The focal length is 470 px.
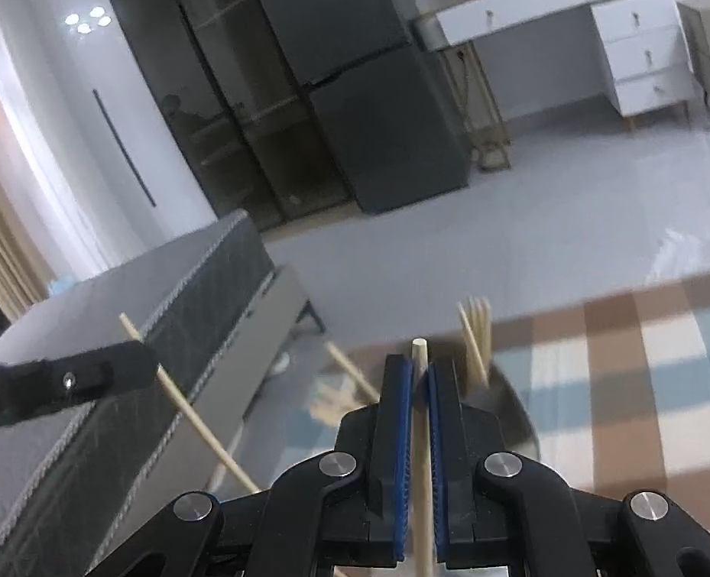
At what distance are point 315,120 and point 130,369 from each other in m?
1.931

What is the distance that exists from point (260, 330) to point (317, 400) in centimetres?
60.9

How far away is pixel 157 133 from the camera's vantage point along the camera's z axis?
7.397 ft

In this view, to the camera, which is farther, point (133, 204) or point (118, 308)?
point (133, 204)

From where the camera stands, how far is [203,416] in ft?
3.171

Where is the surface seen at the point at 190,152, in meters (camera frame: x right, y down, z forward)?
(-0.864, -0.677, 2.261)

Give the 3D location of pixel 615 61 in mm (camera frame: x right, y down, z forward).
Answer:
(966, -852, 1427)

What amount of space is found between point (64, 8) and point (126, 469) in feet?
8.385

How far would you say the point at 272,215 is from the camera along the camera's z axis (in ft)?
7.699

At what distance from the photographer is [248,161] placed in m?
2.199

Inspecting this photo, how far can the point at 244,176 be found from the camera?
2258 mm

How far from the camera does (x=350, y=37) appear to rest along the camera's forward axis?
1607 mm

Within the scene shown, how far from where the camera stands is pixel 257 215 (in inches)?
93.78

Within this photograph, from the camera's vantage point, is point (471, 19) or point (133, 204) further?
point (133, 204)

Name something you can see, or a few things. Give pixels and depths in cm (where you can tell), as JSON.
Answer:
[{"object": "dark fridge", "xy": [348, 47], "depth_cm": 163.3}, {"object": "holder", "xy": [504, 406]}]

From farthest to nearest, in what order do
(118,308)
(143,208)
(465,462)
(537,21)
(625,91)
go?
(143,208), (537,21), (625,91), (118,308), (465,462)

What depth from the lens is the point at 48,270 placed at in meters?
3.709

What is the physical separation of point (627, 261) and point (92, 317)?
145.7cm
